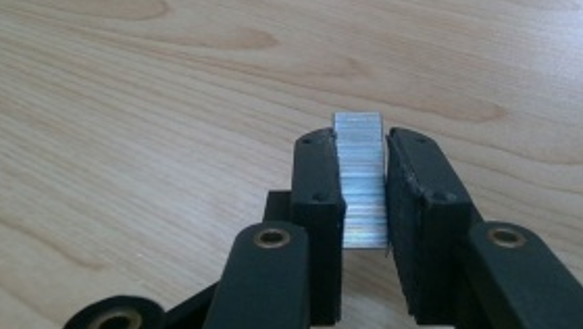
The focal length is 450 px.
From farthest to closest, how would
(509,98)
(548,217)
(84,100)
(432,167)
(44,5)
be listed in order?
(44,5)
(84,100)
(509,98)
(548,217)
(432,167)

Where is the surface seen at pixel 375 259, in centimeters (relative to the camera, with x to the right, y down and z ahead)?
(2.3, 2.5, 12.0)

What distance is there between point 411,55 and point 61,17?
144 mm

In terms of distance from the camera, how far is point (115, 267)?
5.18 inches

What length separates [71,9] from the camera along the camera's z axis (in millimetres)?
194

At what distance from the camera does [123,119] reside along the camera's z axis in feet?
0.521

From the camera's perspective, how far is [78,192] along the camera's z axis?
146mm

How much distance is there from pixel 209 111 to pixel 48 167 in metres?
0.054

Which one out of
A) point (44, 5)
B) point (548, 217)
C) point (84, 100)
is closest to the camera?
point (548, 217)

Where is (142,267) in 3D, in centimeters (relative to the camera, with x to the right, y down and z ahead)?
(-4.1, 2.9, 13.0)

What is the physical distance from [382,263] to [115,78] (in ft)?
0.383

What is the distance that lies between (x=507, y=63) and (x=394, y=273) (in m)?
0.082

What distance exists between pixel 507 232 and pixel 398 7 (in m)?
0.121

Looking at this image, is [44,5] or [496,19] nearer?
[496,19]

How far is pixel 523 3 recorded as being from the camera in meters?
0.159

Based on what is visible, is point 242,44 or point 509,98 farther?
point 242,44

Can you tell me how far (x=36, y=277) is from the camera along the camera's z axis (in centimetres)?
13.4

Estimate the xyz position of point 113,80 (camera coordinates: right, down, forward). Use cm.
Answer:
(-6.5, -3.1, 16.9)

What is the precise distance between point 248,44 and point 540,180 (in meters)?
0.109

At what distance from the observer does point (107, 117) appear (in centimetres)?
16.0

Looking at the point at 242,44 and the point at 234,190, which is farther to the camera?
the point at 242,44

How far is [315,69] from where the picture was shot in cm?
15.7

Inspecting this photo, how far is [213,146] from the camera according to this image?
0.483 ft
